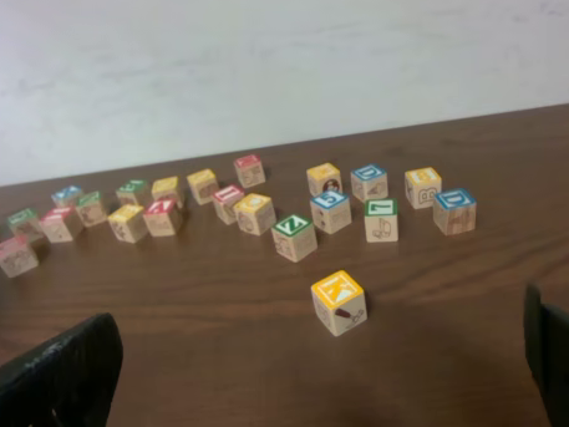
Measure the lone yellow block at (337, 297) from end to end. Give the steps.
True size ≈ 4.1 cm
Endpoints: (326, 278), (354, 326)
Size in pixels = √((354 - 326)² + (326 - 278)²) = 56 px
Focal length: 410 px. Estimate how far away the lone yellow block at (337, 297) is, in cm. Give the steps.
Depth = focal length · true size / size in pixels = 410 · 4.1 / 56 = 30.0 cm
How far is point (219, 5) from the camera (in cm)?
52.4
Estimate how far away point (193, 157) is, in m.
0.635
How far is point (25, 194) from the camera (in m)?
0.614
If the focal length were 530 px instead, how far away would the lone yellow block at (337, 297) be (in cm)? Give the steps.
Depth = focal length · true size / size in pixels = 530 · 4.1 / 56 = 38.8 cm
